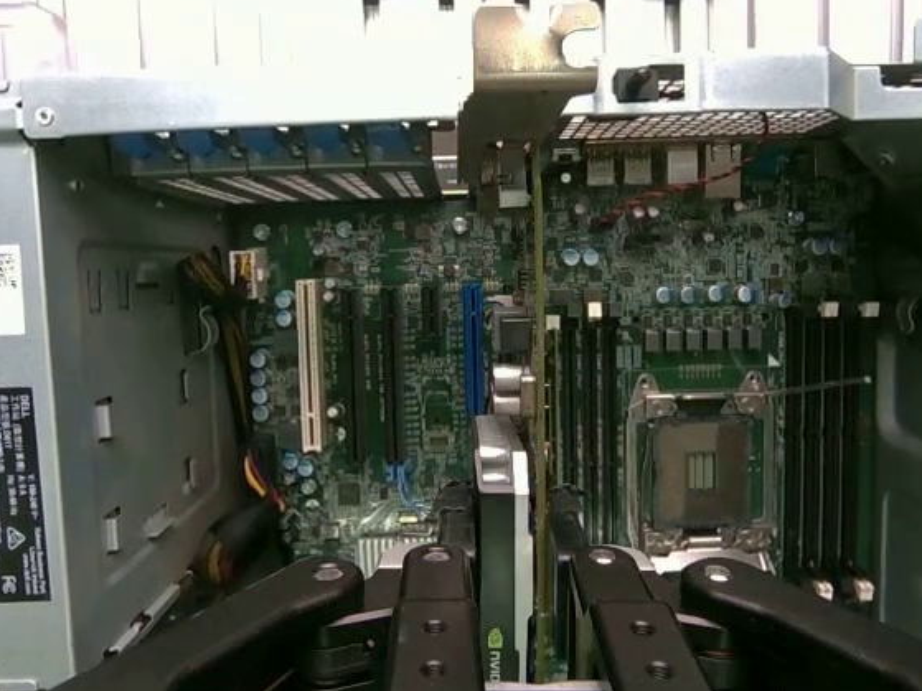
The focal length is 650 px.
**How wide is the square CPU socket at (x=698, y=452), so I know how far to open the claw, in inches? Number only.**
1.9

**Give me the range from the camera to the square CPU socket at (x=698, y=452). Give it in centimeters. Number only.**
33.2

